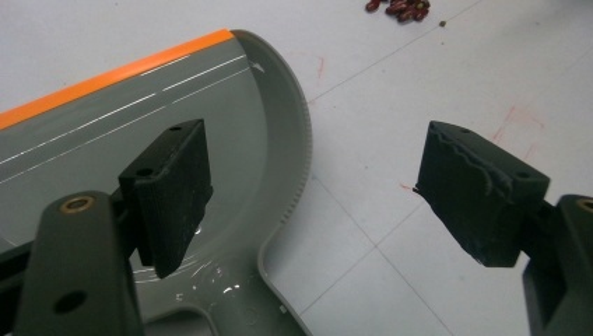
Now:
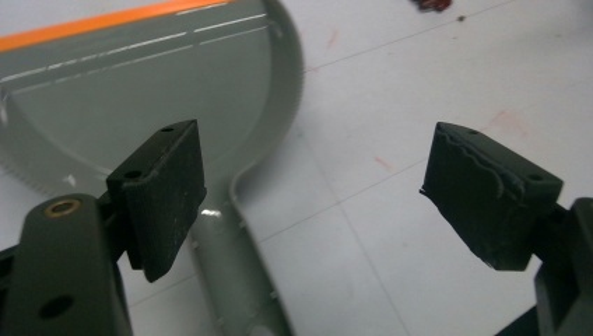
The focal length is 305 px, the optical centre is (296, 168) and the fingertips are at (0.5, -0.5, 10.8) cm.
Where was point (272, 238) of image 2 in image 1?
[311, 308]
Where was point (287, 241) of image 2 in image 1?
[329, 307]
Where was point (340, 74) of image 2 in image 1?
[340, 102]
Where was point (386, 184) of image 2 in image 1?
[421, 211]
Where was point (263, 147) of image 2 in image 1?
[282, 205]
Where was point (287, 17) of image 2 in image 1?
[271, 51]
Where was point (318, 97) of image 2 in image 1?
[322, 131]
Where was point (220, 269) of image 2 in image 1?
out of view
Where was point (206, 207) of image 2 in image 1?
[231, 282]
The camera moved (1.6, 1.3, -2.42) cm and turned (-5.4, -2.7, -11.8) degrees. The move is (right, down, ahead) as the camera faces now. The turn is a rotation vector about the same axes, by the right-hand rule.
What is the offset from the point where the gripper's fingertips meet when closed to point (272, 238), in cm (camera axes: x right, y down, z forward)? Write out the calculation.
Match in image 1: (311, 308)
Lens distortion: small
With the camera's turn undone = (311, 308) rotated by (5.4, 2.7, 11.8) degrees = (299, 276)
Disparity in y = 276 - 238 = 38 px
Pixels from centre = 276 - 168 = 108 px
Depth = (focal length × move down - pixels from centre × move ahead) / disparity = (305 × 1.3 - 108 × (-2.42)) / 38 = (396.5 - (-261.36)) / 38 = 657.86 / 38 = 17.3 cm
Right of the camera = (x - centre x) × depth / focal length = (272 - 296) × 17.3 / 305 = -1.4 cm
Down from the camera = (y - centre y) × depth / focal length = (238 - 168) × 17.3 / 305 = 4.0 cm
Offset = (right, down, depth) - fingertips = (-1.4, 4.0, 17.3) - (0.5, -0.5, 10.8) = (-1.9, 4.5, 6.5) cm
If I closed now, would that point be between the fingertips? no
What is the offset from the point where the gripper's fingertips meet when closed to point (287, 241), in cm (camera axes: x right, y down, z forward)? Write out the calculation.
Match in image 1: (329, 307)
Lens distortion: small
With the camera's turn undone = (329, 307) rotated by (5.4, 2.7, 11.8) degrees = (317, 279)
Disparity in y = 279 - 241 = 38 px
Pixels from centre = 279 - 168 = 111 px
Depth = (focal length × move down - pixels from centre × move ahead) / disparity = (305 × 1.3 - 111 × (-2.42)) / 38 = (396.5 - (-268.62)) / 38 = 665.12 / 38 = 17.5 cm
Right of the camera = (x - centre x) × depth / focal length = (287 - 296) × 17.5 / 305 = -0.5 cm
Down from the camera = (y - centre y) × depth / focal length = (241 - 168) × 17.5 / 305 = 4.2 cm
Offset = (right, down, depth) - fingertips = (-0.5, 4.2, 17.5) - (0.5, -0.5, 10.8) = (-1.0, 4.7, 6.7) cm
If I closed now, would that point be between the fingertips? no
